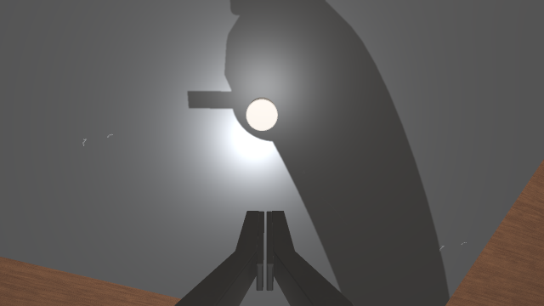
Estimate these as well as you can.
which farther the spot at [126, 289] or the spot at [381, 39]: The spot at [126, 289].
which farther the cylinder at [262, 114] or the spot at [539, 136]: The spot at [539, 136].
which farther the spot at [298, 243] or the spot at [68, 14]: The spot at [298, 243].
